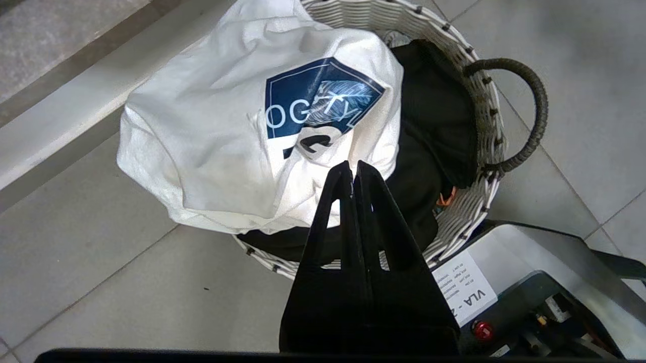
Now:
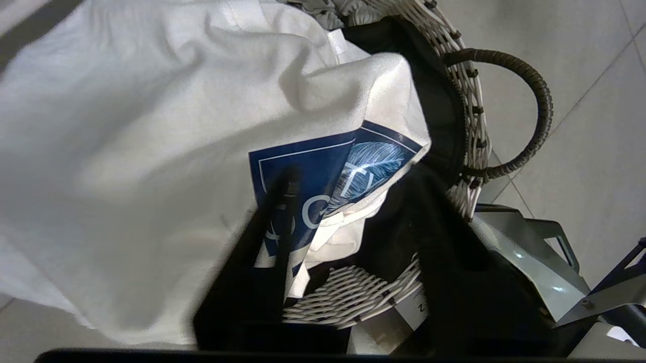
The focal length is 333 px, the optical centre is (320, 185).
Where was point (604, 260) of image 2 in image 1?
out of view
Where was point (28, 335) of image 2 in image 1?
[143, 282]
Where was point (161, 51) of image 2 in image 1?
[238, 50]
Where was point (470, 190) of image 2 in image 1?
[488, 184]
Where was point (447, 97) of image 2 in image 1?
[465, 100]
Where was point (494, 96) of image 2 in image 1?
[574, 132]
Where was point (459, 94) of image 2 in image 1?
[474, 98]
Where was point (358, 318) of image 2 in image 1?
hidden
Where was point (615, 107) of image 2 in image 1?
out of view
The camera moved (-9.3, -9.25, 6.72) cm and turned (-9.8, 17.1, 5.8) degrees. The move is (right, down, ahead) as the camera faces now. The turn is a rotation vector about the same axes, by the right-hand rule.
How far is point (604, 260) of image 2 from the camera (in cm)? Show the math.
In image 1: out of view, so can't triangulate
Depth ~ 107.2 cm
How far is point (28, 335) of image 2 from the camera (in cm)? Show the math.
In image 1: (143, 282)
Lens distortion: small
With the camera's turn undone = (143, 282) rotated by (9.8, -17.1, -5.8) degrees = (10, 264)
Parallax in y = 264 - 335 = -71 px
Pixels from centre = 264 - 185 = 79 px
Depth = (focal length * move down - pixels from centre * move ahead) / parallax = (333 * (-9.25) - 79 * 6.72) / (-71) = (-3080.25 - 530.88) / (-71) = -3611.13 / (-71) = 50.9 cm
